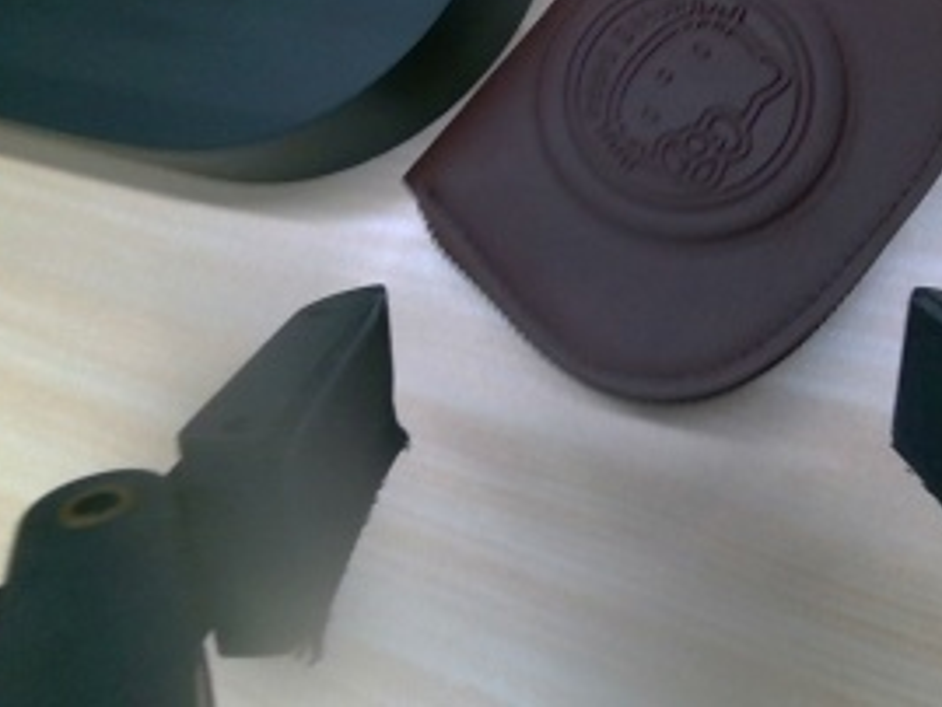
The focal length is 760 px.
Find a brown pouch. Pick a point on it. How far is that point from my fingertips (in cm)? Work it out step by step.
Where the fingertips would meet: at (636, 330), depth: about 11.2 cm
Brown pouch: at (677, 173), depth: about 14.6 cm
Ahead = object depth - fingertip depth = 14.6 - 11.2 = 3.4 cm
Right of the fingertips: about 1.1 cm
Down from the fingertips: about -2.8 cm
Total distance = sqrt(ahead^2 + right^2 + down^2) = sqrt(3.4^2 + 1.1^2 + (-2.8)^2) = 4.5 cm
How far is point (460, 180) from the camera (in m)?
0.155
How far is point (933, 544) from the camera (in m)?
0.153
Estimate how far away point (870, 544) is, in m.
0.155
